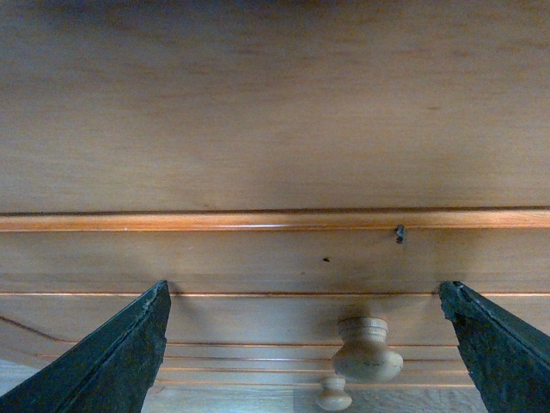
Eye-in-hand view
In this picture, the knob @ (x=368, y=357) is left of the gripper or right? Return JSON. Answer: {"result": "right"}
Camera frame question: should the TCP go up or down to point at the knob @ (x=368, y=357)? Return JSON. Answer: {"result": "down"}
